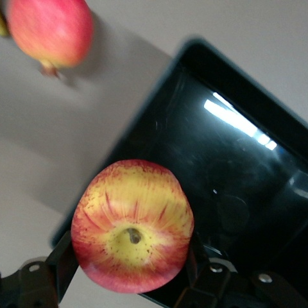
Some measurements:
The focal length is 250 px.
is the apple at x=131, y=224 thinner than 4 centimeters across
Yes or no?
No
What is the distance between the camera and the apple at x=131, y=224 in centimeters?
Depth: 13 centimeters.
